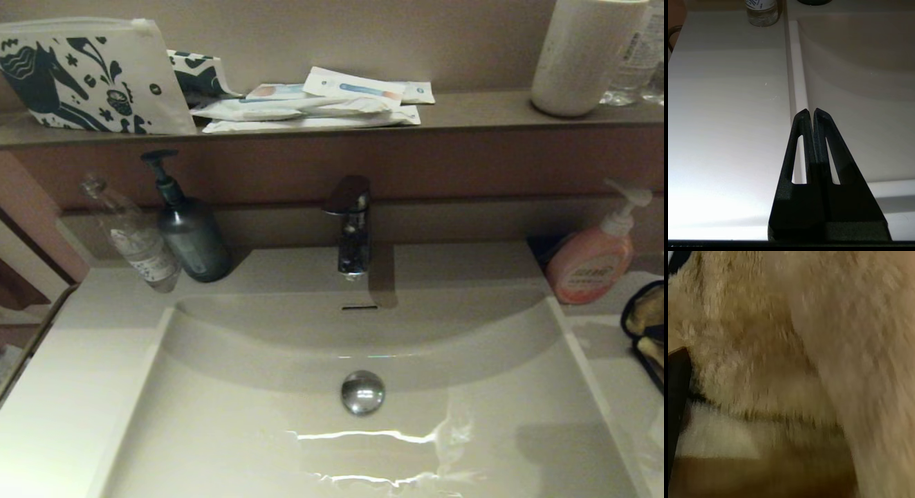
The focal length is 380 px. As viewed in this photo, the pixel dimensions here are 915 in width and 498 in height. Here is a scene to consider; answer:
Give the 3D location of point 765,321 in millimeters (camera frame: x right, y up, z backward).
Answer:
(-8, 16, -113)

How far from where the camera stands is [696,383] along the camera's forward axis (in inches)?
4.69

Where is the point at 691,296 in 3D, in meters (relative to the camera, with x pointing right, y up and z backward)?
(-0.033, 0.026, -0.124)

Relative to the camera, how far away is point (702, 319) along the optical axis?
0.121 m

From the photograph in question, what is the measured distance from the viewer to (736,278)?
0.385ft

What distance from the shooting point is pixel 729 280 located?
118 millimetres

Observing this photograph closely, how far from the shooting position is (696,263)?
0.414 feet

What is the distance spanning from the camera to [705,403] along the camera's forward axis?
0.118 meters

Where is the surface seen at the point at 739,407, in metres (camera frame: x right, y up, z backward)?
(-0.015, -0.010, -0.114)

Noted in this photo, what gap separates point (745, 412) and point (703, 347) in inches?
1.00

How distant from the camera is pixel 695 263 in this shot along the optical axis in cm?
12.6

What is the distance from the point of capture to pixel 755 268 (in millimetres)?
116

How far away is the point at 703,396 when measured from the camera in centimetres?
11.8
